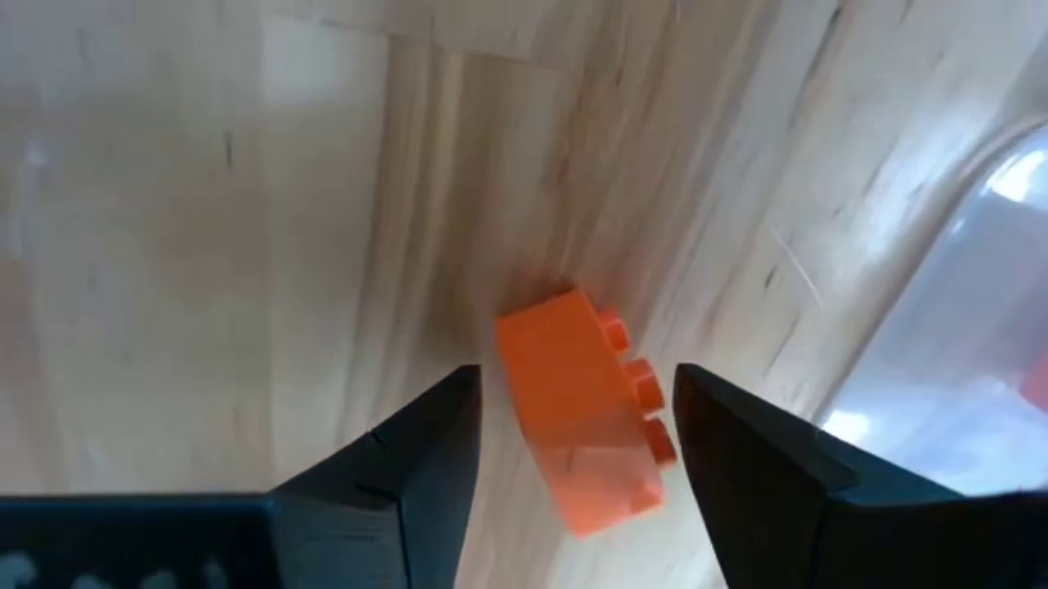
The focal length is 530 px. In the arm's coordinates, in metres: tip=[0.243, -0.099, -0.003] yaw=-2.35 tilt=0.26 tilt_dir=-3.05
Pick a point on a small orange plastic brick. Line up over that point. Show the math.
Small orange plastic brick: at (582, 424)
Going straight down, the gripper lands at: (585, 386)
Gap right in the picture ~ -0.006 m
Gap up in the picture ~ 0.007 m (measured parallel to the ground, though from here the point appears below the landing spot)
Picture right, in the arm's axes = (cos(yaw), sin(yaw)) = (cos(-2.35), sin(-2.35)) = (-0.703, -0.711)
Picture up, in the arm's axes = (-sin(yaw), cos(yaw)) = (0.711, -0.703)
Move = gap right * picture right + gap up * picture up = -0.006 * (-0.703, -0.711) + 0.007 * (0.711, -0.703) = (0.009, -0.001) m
Goal = tip + move = (0.243, -0.099) + (0.009, -0.001) = (0.252, -0.100) m
Length of the move = sqrt(0.009**2 + (-0.001)**2) = 0.009 m
Already lined up (within 0.02 m)? 0.009 < 0.02, so yes
